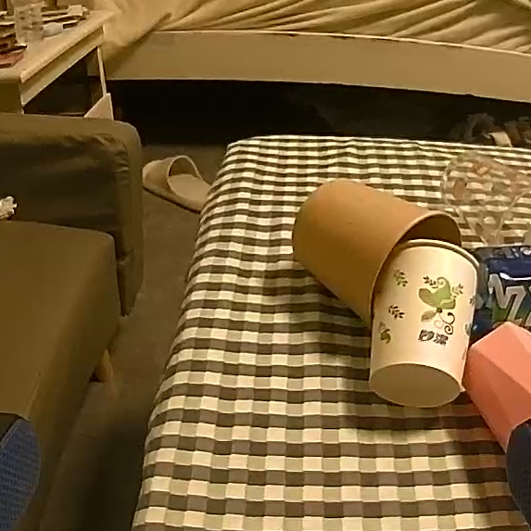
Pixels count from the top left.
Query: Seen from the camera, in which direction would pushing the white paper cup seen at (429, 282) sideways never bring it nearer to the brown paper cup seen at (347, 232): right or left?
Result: Right.
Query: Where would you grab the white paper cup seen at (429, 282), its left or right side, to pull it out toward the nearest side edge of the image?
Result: Right.
